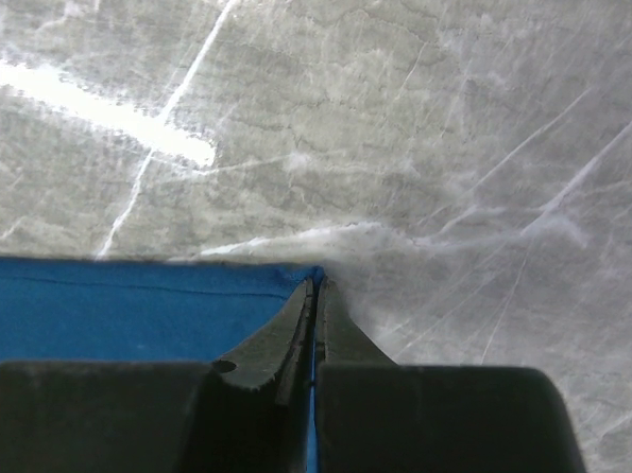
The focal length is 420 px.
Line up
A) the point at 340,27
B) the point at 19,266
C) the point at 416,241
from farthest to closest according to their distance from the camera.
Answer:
1. the point at 19,266
2. the point at 416,241
3. the point at 340,27

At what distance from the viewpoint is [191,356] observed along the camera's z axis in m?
0.180

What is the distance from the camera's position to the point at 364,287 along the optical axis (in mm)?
159

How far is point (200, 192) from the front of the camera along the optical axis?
0.483ft

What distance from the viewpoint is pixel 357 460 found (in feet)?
0.095

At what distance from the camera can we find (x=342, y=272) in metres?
0.156

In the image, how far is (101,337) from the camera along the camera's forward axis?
0.179 metres

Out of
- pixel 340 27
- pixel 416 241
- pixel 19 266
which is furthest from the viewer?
pixel 19 266

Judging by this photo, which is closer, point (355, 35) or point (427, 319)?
point (355, 35)

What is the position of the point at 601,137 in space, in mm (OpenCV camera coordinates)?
(88, -31, 124)

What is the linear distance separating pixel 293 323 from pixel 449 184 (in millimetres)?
71

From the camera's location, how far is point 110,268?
16.6cm

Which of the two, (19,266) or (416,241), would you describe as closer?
(416,241)

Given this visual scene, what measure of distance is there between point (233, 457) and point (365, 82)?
10.9 centimetres

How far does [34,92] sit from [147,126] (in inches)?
1.45

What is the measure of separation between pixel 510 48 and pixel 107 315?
175 mm

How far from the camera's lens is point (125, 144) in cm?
14.2

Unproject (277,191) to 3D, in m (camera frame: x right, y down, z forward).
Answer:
(-0.013, -0.015, 0.144)

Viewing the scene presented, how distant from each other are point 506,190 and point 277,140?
77 millimetres

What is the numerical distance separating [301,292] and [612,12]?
0.117 meters

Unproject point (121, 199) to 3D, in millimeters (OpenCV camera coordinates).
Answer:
(-70, -13, 152)

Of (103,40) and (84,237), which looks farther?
(84,237)

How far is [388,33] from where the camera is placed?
0.385 ft
